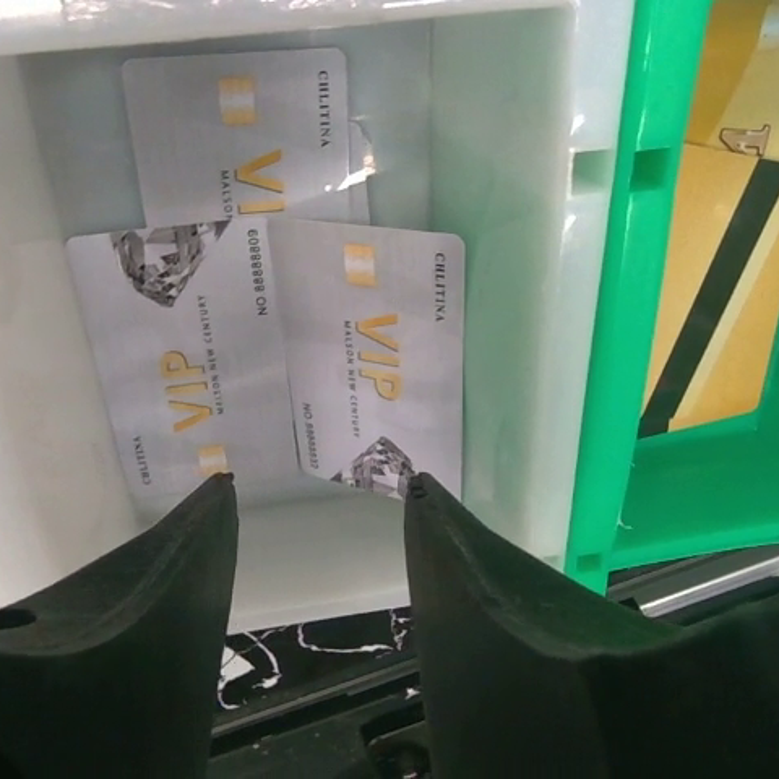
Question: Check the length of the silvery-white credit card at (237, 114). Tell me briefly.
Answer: Best guess, 5.4 centimeters.

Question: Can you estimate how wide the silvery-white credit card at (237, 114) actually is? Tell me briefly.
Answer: Approximately 3.8 centimeters.

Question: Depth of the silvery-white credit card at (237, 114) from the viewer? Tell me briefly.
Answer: Looks like 17.3 centimeters.

